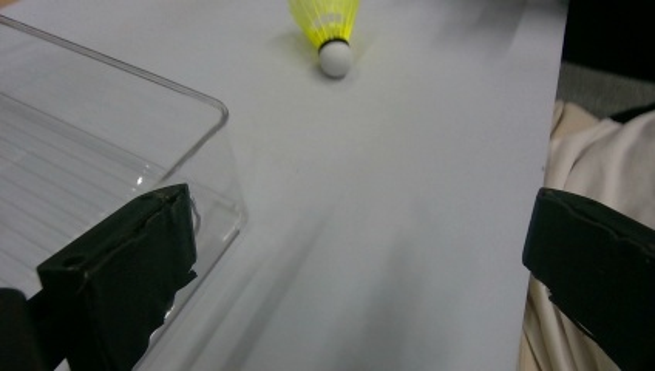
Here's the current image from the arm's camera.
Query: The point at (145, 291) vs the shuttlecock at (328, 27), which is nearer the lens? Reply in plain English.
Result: Between the point at (145, 291) and the shuttlecock at (328, 27), the one that comes first in depth is the point at (145, 291).
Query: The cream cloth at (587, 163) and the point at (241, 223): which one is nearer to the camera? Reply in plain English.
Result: The nearer to the camera, of the cream cloth at (587, 163) and the point at (241, 223), is the point at (241, 223).
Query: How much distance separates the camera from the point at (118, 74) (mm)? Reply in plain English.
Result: Seen from the camera, the point at (118, 74) lies at a depth of 260 mm.
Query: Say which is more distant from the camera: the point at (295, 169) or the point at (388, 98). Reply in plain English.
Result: For the point at (295, 169) versus the point at (388, 98), the deeper object is the point at (388, 98).
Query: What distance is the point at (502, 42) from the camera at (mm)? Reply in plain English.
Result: The depth of the point at (502, 42) is 322 mm.
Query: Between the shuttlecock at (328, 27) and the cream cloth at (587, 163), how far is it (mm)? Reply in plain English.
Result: The cream cloth at (587, 163) and the shuttlecock at (328, 27) sit about 231 mm from each other.
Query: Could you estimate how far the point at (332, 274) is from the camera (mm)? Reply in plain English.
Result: From the look of it, the point at (332, 274) is 176 mm from the camera.
